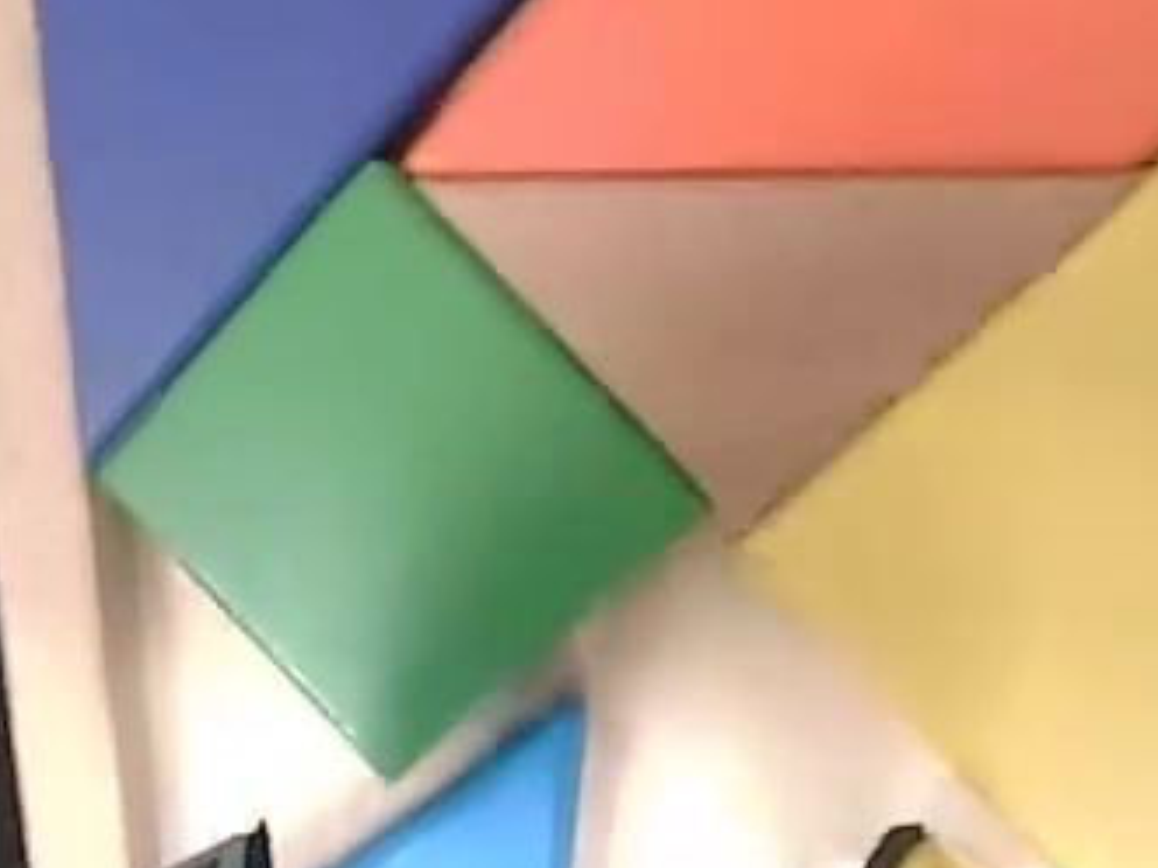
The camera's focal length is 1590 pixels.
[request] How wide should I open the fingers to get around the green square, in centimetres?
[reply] Looks like 3.8 centimeters.
